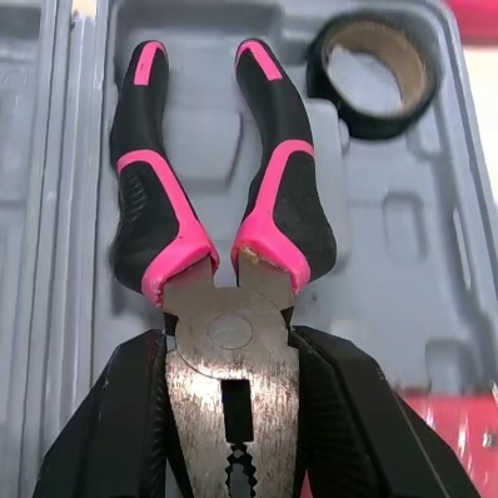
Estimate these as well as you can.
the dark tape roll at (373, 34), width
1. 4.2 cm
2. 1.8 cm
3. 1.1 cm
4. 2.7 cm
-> 1
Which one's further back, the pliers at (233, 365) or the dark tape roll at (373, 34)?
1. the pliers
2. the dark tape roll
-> 2
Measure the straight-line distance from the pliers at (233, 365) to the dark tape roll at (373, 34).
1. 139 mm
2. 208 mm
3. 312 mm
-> 1
